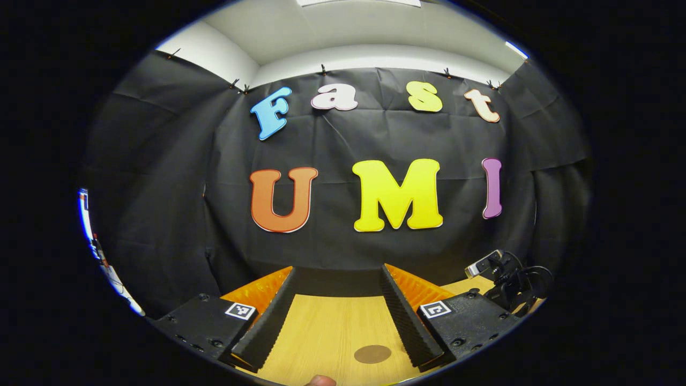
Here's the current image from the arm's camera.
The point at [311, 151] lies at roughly 703 mm from the camera.
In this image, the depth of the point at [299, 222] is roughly 645 mm.
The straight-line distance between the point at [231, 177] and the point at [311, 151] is 387 mm.
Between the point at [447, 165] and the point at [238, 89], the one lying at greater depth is the point at [238, 89].
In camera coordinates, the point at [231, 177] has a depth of 657 mm.
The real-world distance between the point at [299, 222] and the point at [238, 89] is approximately 1046 mm.
